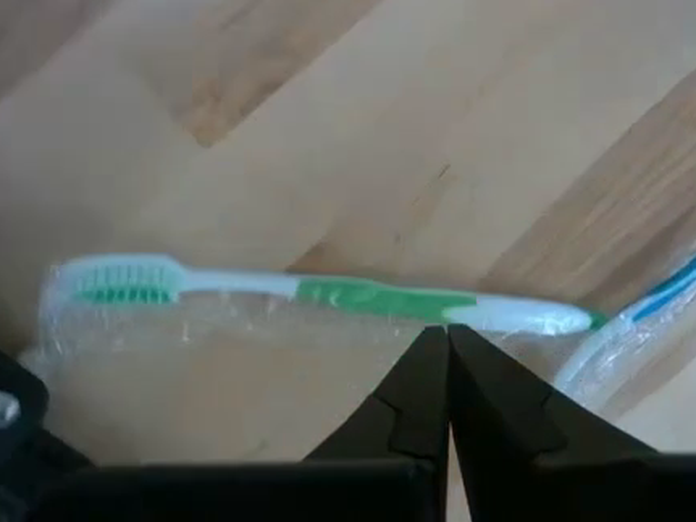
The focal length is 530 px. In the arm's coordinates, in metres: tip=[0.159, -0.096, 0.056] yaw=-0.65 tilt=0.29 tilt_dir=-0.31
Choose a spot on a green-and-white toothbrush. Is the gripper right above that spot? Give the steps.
Green-and-white toothbrush: pixel (318, 291)
Where the gripper would land: (377, 244)
Gap right in the image ≈ -0.020 m
Gap up in the image ≈ -0.015 m
Image right, in the arm's axes = (cos(yaw), sin(yaw)) = (cos(-0.65), sin(-0.65)) = (0.796, -0.605)
Image up, in the arm's axes = (-sin(yaw), cos(yaw)) = (0.605, 0.796)
Move = gap right * image right + gap up * image up = -0.020 * (0.796, -0.605) + (-0.015) * (0.605, 0.796) = (-0.025, 0.000) m
Target = tip + move = (0.159, -0.096) + (-0.025, 0.000) = (0.134, -0.096) m
Distance to move = sqrt((-0.025)^2 + 0.000^2) = 0.025 m
Lined up (within 0.02 m)? 0.025 >= 0.02, so no
